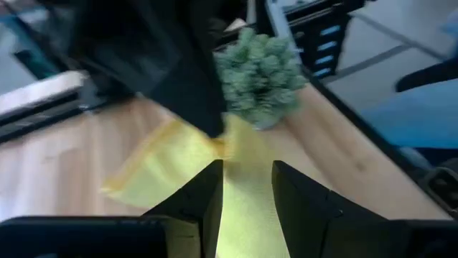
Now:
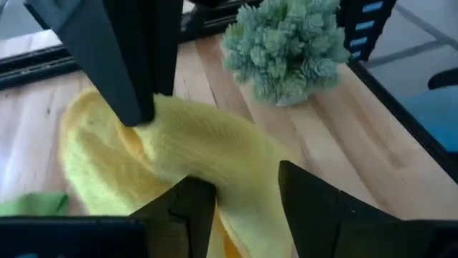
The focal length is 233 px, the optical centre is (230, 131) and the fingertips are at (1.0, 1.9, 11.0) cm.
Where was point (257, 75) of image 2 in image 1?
[231, 108]
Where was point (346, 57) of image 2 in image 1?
[304, 83]
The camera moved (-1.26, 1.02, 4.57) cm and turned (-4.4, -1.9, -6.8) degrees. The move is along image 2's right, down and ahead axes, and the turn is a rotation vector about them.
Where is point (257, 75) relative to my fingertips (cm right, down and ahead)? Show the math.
In image 1: (231, 108)
Lens distortion: small
Without the rotation = (231, 108) rotated by (4.4, 1.9, 6.8) degrees = (243, 91)
Shift in y = 91 - 75 = 16 px
Pixels from centre = 91 - 131 = -40 px
Depth = (focal length × move down - pixels from centre × move ahead) / shift = (233 × 1.02 - (-40) × 4.57) / 16 = (237.66 - (-182.8)) / 16 = 420.46 / 16 = 26.3 cm
Right of the camera = (x - centre x) × depth / focal length = (257 - 230) × 26.3 / 233 = 3.0 cm
Down from the camera = (y - centre y) × depth / focal length = (75 - 131) × 26.3 / 233 = -6.3 cm
Offset = (right, down, depth) - fingertips = (3.0, -6.3, 26.3) - (1.0, 1.9, 11.0) = (2.0, -8.2, 15.3) cm
If I closed now, would that point be between the fingertips? no
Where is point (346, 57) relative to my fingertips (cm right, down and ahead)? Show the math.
In image 1: (304, 83)
Lens distortion: small
Without the rotation = (304, 83) rotated by (4.4, 1.9, 6.8) degrees = (320, 73)
Shift in x = 320 - 346 = -26 px
Pixels from centre = 320 - 230 = 90 px
Depth = (focal length × move right - pixels from centre × move ahead) / shift = (233 × (-1.26) - 90 × 4.57) / (-26) = (-293.58 - 411.3) / (-26) = -704.88 / (-26) = 27.1 cm
Right of the camera = (x - centre x) × depth / focal length = (346 - 230) × 27.1 / 233 = 13.5 cm
Down from the camera = (y - centre y) × depth / focal length = (57 - 131) × 27.1 / 233 = -8.6 cm
Offset = (right, down, depth) - fingertips = (13.5, -8.6, 27.1) - (1.0, 1.9, 11.0) = (12.5, -10.5, 16.1) cm
If I closed now, would that point be between the fingertips? no
